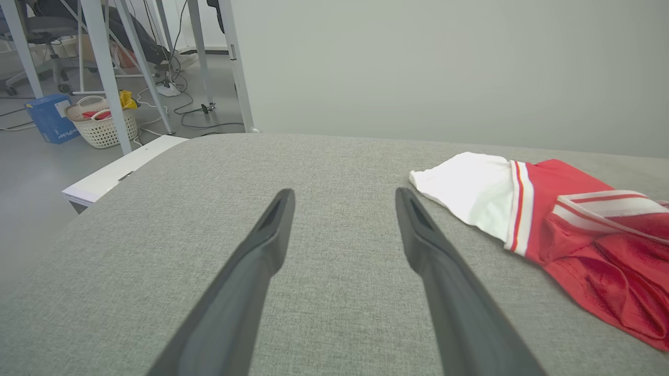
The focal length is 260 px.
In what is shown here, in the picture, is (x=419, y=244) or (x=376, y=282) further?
(x=376, y=282)

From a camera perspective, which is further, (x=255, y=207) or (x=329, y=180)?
(x=329, y=180)

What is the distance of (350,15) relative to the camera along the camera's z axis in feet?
1.684

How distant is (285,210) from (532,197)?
25.3 cm

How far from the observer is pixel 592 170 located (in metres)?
0.335

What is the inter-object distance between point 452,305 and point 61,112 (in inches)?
67.06

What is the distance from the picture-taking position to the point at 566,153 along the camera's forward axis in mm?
385

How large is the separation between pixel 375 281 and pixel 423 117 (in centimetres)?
50.2

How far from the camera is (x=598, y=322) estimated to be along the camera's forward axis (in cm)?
17.0

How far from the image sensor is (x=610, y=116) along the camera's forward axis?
52.8 cm

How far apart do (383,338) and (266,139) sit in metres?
0.338

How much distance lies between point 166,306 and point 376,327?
0.156 meters

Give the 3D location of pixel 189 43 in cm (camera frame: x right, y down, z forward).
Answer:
(-138.9, -131.9, 240.8)

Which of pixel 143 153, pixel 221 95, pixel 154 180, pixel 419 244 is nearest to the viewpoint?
pixel 419 244

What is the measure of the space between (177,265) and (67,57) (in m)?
2.687

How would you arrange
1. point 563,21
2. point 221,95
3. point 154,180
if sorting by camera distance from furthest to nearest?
point 221,95 → point 563,21 → point 154,180

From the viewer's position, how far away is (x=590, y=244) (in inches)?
8.14

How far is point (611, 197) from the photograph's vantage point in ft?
0.641

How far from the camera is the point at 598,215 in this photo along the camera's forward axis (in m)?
0.198

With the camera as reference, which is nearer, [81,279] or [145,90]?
[81,279]

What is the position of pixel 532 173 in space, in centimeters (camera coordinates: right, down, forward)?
(22.4, -0.7, 28.2)

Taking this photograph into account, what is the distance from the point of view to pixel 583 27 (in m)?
0.449

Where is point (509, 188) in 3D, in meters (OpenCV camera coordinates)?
(0.184, 0.009, 0.263)
